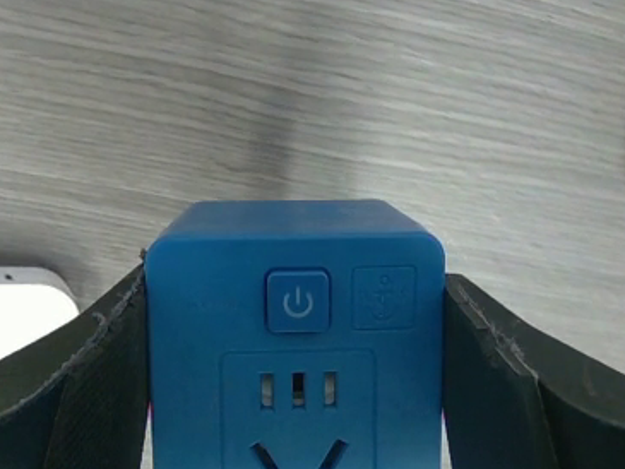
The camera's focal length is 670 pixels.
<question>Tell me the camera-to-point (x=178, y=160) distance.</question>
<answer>9.1 inches</answer>
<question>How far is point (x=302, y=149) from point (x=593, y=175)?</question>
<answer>4.4 inches</answer>
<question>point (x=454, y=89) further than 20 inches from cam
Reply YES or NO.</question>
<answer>NO</answer>
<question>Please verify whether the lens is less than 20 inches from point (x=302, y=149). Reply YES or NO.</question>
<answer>YES</answer>
